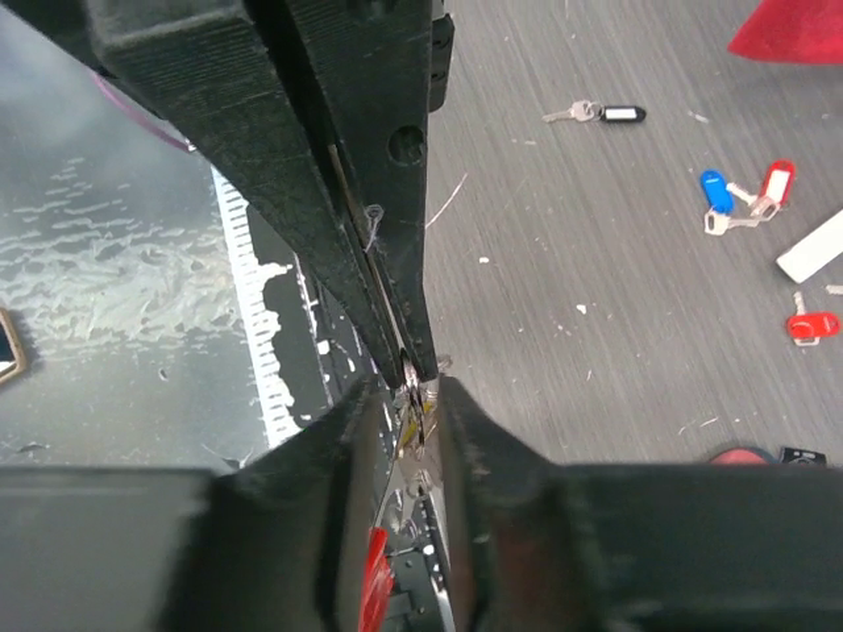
Q: Along the approach axis only, how far from the fingertips to the red cloth at (x=792, y=32)? (in cm) Format: JSON
A: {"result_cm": 33}
Q: Could you tell me how far to the left or right the red cloth at (x=792, y=32) is from the fingers? (in cm) Format: JSON Count right as positive.
A: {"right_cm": 28}
